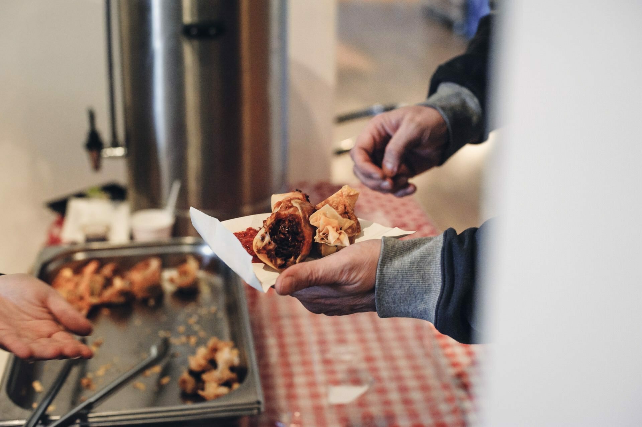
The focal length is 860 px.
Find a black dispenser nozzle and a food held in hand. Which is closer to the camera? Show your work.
Black dispenser nozzle: at (94, 143), depth ≈ 175.7 cm
Food held in hand: at (286, 232), depth ≈ 89.9 cm
Depths: 89.9 < 175.7
Closer to the camera: food held in hand
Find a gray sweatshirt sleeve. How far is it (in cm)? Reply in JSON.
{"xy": [409, 277], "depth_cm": 97.1}
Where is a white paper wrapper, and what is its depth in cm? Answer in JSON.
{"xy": [243, 259], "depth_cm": 87.3}
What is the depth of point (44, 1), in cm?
215.5
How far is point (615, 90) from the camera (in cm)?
67.7
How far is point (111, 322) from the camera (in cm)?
153.9
